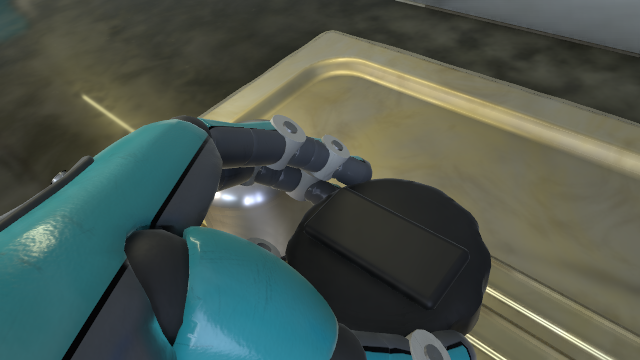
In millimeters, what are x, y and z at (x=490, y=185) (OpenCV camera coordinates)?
(100, 3, 260)

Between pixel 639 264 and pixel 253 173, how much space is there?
19.9 centimetres

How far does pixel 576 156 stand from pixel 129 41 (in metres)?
0.411

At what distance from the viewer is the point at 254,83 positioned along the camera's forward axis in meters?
0.358

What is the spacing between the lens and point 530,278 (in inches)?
8.42

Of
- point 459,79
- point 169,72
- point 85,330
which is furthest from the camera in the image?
point 169,72

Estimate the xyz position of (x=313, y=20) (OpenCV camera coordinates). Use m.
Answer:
(-0.006, -0.152, 0.421)

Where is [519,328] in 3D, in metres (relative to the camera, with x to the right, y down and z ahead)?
(0.090, 0.067, 0.198)

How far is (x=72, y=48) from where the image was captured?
455 mm

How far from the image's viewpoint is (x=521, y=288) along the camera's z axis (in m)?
0.212

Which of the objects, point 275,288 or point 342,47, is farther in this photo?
point 342,47

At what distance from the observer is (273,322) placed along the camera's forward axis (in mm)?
59

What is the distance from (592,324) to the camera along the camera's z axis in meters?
0.195

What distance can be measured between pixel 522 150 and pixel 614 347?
0.412 ft

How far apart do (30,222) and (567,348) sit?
21.0 centimetres

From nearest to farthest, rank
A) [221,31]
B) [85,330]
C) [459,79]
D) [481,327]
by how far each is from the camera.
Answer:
[85,330] < [481,327] < [459,79] < [221,31]

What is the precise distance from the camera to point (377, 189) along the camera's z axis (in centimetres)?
12.3

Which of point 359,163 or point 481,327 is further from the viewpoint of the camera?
point 481,327

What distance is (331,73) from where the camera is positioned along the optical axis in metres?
0.365

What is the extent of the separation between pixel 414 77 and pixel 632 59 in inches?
5.94

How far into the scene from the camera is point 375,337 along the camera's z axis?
7.6 centimetres
